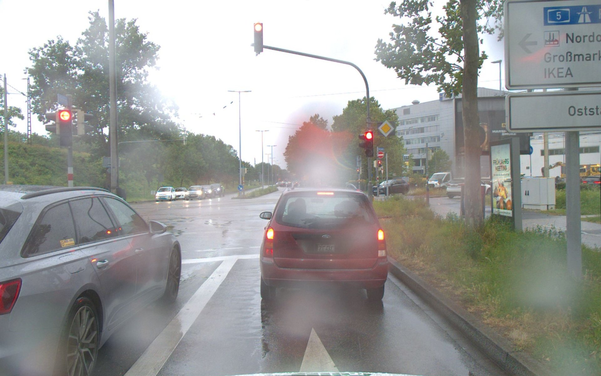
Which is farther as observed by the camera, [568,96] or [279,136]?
[568,96]

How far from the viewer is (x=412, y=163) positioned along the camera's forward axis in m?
7.30

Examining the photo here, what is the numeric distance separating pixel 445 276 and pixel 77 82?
208 ft

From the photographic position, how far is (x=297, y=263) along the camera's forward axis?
606 cm

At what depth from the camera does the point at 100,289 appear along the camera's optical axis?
6892 millimetres

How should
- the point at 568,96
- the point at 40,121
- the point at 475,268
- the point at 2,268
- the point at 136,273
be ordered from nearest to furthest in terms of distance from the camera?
the point at 2,268, the point at 136,273, the point at 568,96, the point at 475,268, the point at 40,121

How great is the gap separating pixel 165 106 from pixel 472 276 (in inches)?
2527

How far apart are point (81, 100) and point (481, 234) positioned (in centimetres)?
5731

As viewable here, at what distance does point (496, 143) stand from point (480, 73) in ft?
3.13

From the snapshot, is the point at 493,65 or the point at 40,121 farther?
the point at 40,121

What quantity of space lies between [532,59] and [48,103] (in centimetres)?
6341

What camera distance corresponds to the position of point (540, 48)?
6743mm

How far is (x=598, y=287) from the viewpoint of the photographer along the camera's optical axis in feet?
19.8

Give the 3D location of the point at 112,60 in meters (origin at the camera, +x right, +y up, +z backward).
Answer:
(-5.66, 3.49, -14.84)

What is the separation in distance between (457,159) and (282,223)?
268 centimetres

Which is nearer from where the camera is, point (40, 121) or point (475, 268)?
point (475, 268)

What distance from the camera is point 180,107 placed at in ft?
217

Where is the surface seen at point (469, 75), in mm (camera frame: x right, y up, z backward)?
(2269, 1439, -7003)

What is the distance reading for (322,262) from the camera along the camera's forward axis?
6.05m

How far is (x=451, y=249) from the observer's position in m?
9.49

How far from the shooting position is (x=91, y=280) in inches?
270

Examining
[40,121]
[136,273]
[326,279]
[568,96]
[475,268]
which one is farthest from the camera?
[40,121]

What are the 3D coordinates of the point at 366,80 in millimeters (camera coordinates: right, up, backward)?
(2003, 3296, -16728)
